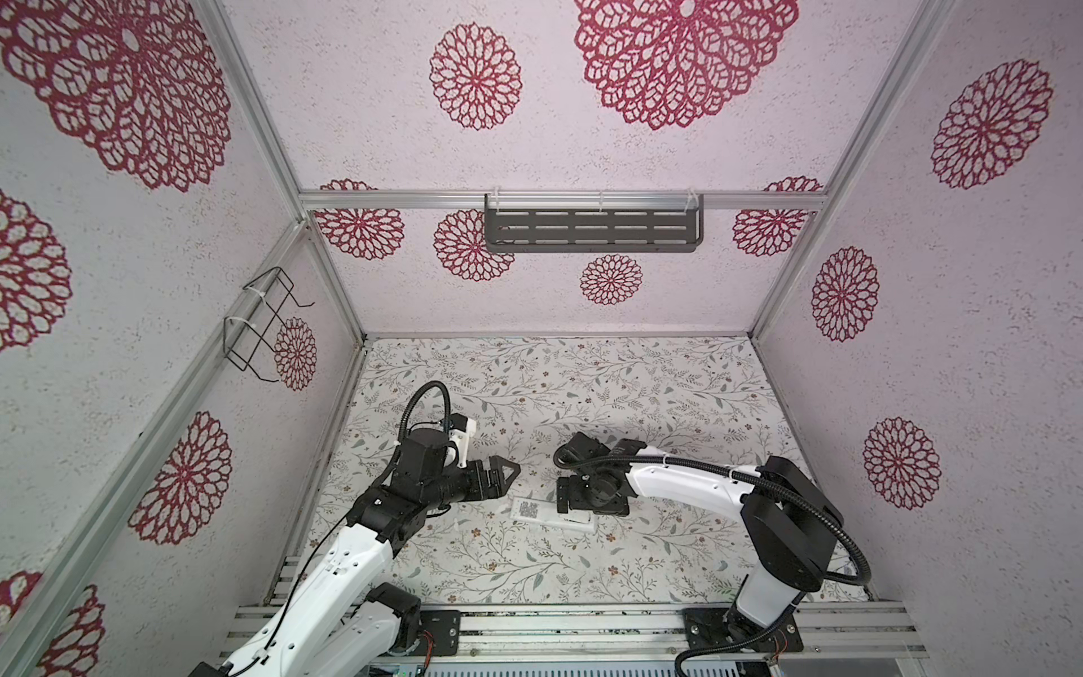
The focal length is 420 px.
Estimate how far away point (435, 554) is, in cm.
84.6
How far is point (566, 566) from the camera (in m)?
0.830
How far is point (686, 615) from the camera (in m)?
0.764
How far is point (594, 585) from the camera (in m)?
0.808
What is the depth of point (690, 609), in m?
0.770
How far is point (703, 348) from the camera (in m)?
1.214
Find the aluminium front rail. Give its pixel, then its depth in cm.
(440, 634), 74.5 cm
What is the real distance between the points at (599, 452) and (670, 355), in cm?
58.5
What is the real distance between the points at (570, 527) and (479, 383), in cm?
45.0
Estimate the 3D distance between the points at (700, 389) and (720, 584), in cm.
48.6
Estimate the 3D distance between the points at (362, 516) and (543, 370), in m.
0.690
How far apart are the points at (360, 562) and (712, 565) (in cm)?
66.8
